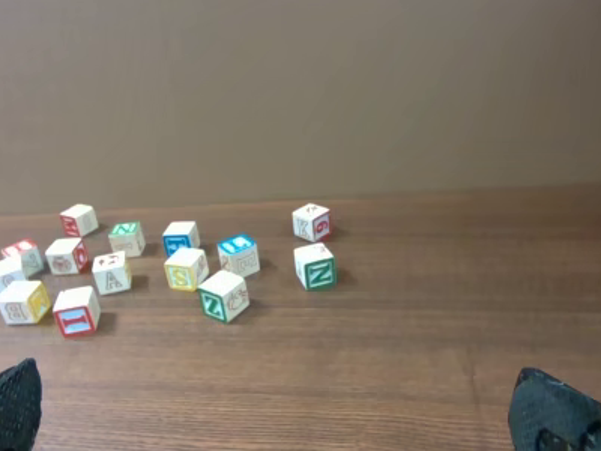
- Can you tell me which is farther away, the point at (256, 423) or the point at (280, 107)?
- The point at (280, 107)
- Can you tell me which is farther away, the point at (486, 415) or the point at (492, 167)?
- The point at (492, 167)
- Estimate depth: the point at (586, 205). Answer in centimetres. Round it.
- 56 cm
- What is the direct line distance between the point at (486, 415) and the point at (280, 107)? Answer in centimetres. Round it.
- 41 cm
- The point at (256, 423) to the point at (146, 136), how far? Answer in centimetres. Round it.
- 43 cm
- Distance of the point at (163, 251) from the lens? Answer in centimetres. Round it.
- 55 cm
- What's the z-distance of the point at (146, 136) from the camera? Answer in centimetres. Round it.
- 63 cm
- Estimate how far the point at (492, 167) lies from the point at (163, 251) in the physical scene. Answer in centimetres. Round it.
- 41 cm
